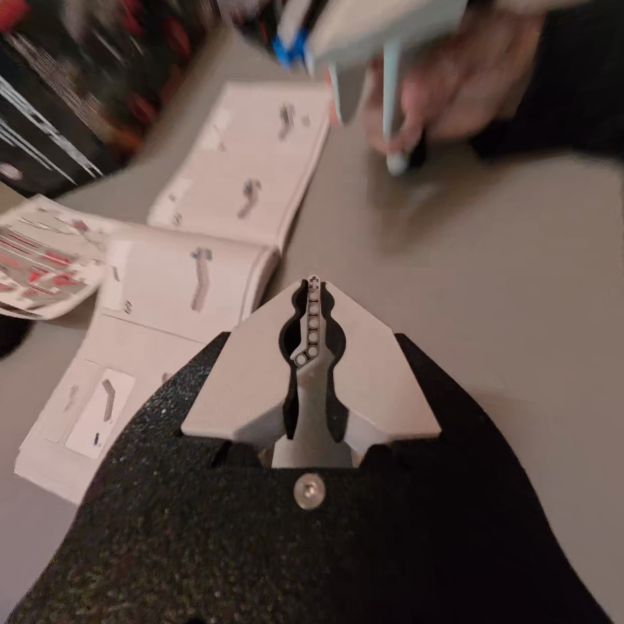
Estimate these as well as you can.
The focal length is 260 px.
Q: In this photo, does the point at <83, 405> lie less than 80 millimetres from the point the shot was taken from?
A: no
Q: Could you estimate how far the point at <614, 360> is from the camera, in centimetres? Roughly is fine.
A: 15
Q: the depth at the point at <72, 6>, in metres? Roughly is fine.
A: 0.20
